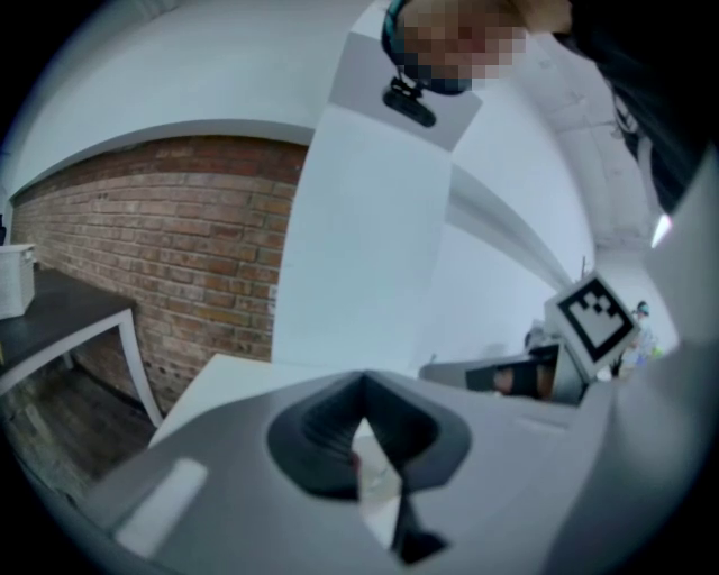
- How far off is pixel (262, 389) from whoever took this picture? No need to be exact.
- 305 mm
- When you look at this photo, can you tell me which of the two, pixel (234, 366) or pixel (253, 156), is positioned farther away from the camera that took it?
- pixel (253, 156)
- Let me know the depth of pixel (305, 357). No need to be exact.
- 414 mm
